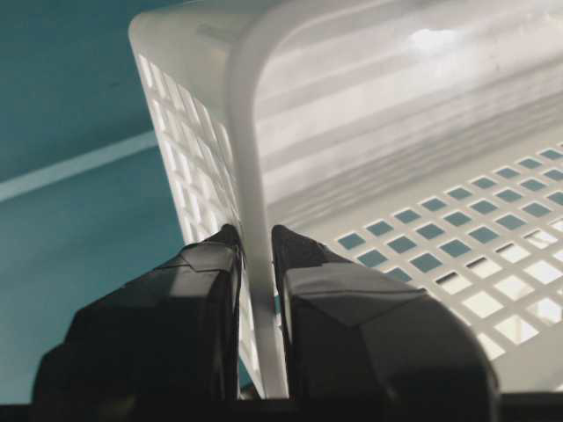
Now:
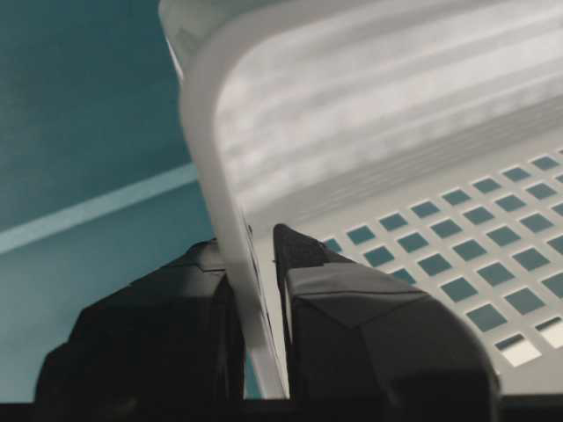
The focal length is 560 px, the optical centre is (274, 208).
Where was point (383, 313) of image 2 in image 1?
on the gripper
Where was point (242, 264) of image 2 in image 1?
moved
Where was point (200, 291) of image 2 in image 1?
on the gripper
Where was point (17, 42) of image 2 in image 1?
out of view
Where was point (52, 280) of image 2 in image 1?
out of view
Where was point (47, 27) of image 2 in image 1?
out of view
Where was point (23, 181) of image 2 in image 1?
out of view
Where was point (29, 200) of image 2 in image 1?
out of view
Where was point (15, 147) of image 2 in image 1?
out of view
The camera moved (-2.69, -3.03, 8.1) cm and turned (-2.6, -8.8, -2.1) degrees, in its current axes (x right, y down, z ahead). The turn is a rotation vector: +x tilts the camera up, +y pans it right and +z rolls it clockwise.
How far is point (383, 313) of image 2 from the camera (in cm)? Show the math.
Match in image 1: it moves with the camera, so can't triangulate
Depth ≈ 9.2 cm
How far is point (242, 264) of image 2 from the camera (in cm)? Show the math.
Match in image 1: it moved, so can't triangulate
Depth ≈ 10.8 cm
